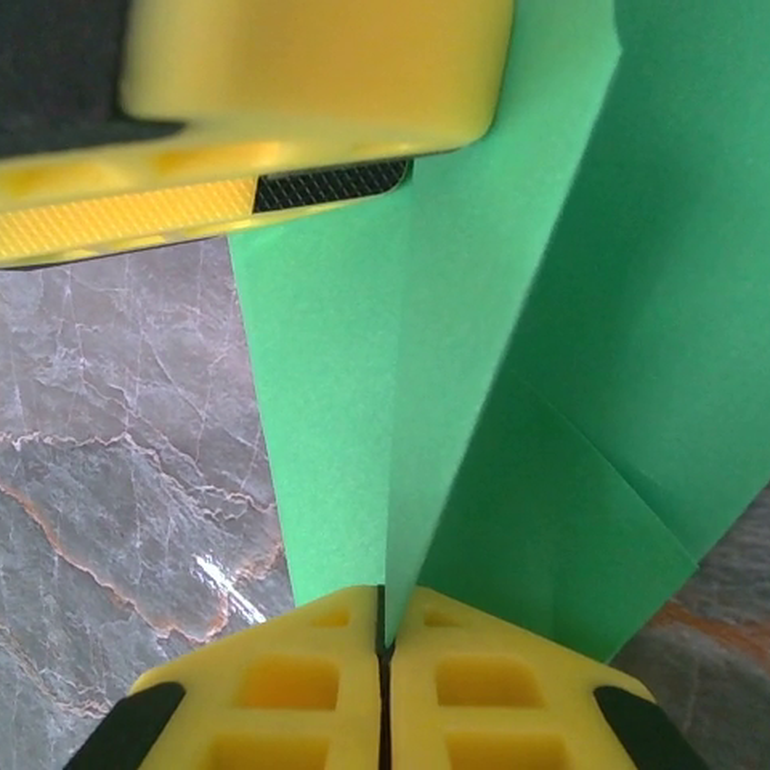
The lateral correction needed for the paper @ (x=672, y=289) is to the right.
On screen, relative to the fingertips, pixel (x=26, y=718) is lower.
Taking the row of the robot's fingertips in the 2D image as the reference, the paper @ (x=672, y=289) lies above it.
